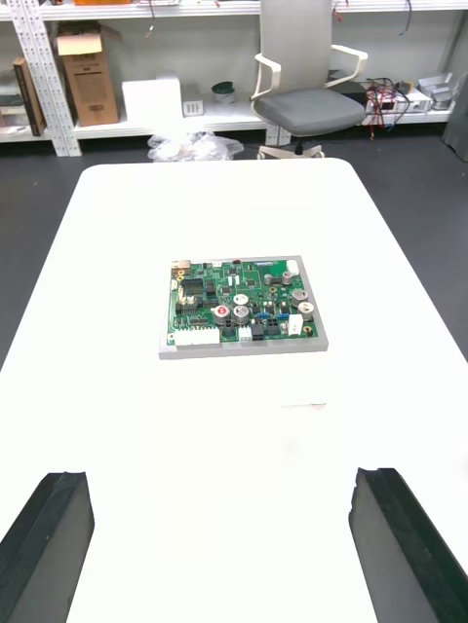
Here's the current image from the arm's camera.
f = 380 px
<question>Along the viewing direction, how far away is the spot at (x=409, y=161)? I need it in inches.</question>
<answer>101.7 inches</answer>
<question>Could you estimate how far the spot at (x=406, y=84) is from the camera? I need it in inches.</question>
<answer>109.6 inches</answer>
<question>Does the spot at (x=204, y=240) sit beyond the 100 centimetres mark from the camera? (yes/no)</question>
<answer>No</answer>
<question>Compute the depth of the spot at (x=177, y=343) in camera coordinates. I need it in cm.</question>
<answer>43.8 centimetres</answer>
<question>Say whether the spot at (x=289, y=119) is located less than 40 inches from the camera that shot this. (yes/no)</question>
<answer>No</answer>
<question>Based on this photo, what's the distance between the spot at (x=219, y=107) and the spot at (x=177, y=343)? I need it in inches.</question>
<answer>109.3 inches</answer>
